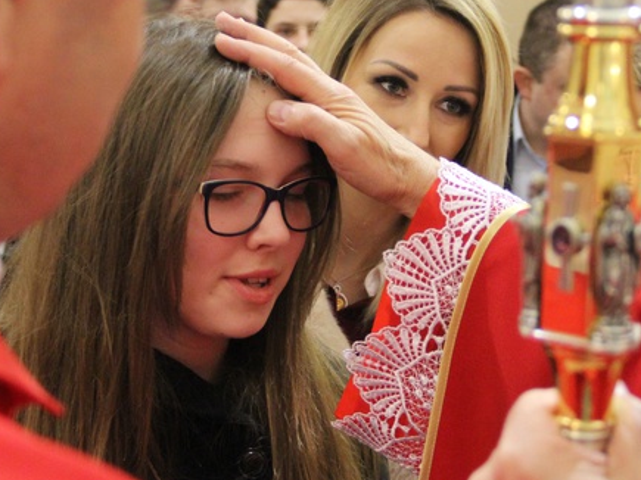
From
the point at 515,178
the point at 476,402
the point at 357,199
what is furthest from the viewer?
the point at 515,178

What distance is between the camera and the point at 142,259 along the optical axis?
185 centimetres

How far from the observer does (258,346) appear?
205 cm

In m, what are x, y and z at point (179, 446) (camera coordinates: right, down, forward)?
(-0.22, 0.32, 1.92)

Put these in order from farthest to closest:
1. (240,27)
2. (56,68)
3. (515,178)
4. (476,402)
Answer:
(515,178)
(240,27)
(476,402)
(56,68)

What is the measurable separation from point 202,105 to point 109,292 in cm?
31

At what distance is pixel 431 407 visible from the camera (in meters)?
1.77

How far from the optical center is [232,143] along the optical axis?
6.07 ft

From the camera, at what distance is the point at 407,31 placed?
2853 millimetres

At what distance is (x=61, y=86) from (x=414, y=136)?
6.52ft

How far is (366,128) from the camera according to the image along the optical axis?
72.9 inches

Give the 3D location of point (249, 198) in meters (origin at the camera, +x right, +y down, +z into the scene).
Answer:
(-0.10, -0.06, 1.86)

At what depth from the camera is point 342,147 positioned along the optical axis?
72.3 inches

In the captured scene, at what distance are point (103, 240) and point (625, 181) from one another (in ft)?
3.71

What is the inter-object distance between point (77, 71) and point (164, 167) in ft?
3.32

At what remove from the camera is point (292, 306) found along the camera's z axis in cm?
205

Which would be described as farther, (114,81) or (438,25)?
(438,25)

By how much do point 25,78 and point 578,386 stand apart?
0.47m

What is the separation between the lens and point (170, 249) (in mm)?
1855

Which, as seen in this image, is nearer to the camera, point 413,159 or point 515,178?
point 413,159

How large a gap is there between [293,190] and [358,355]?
10.7 inches

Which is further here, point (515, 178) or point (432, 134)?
point (515, 178)

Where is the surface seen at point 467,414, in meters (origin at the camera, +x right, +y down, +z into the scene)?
(0.19, 0.23, 1.64)
